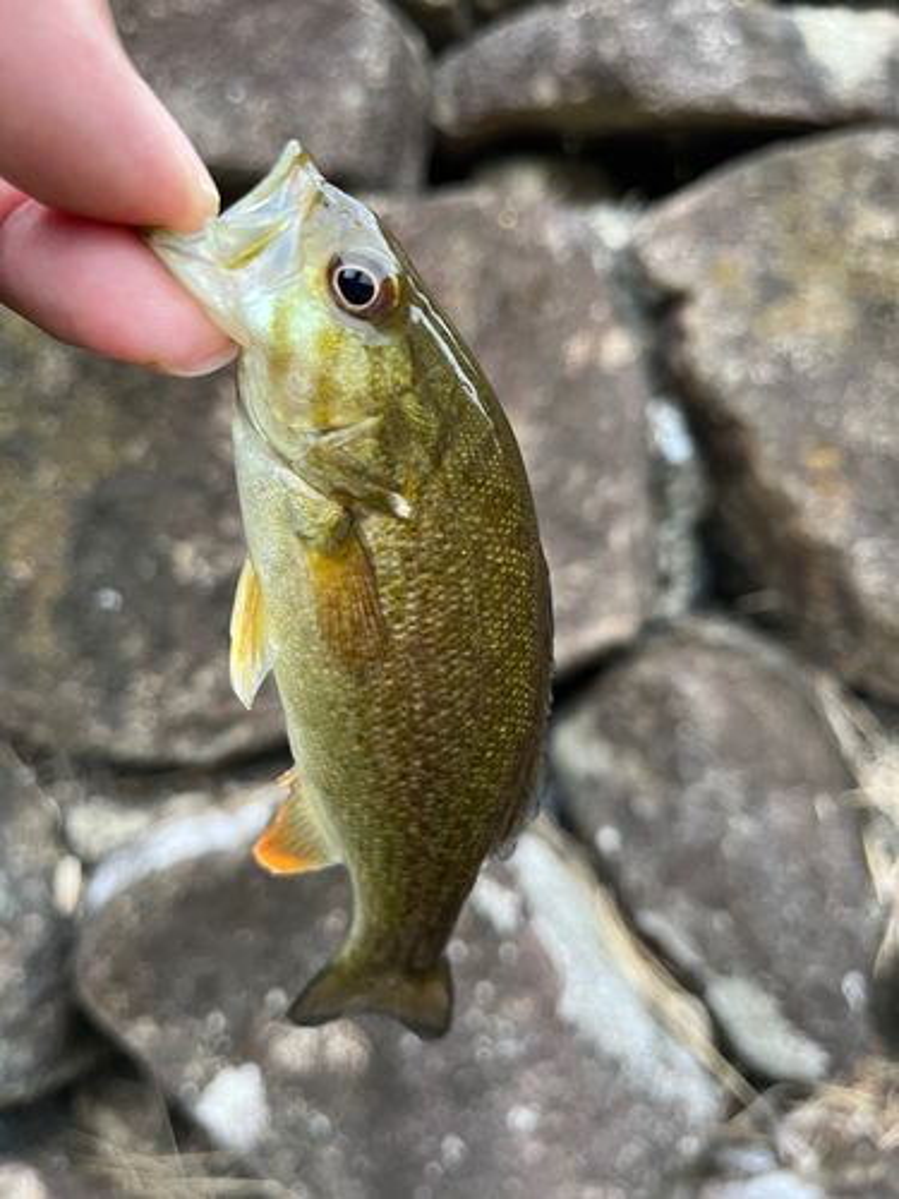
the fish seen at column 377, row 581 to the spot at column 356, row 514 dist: 1 centimeter
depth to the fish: 13 centimeters
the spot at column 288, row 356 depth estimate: 13 centimeters
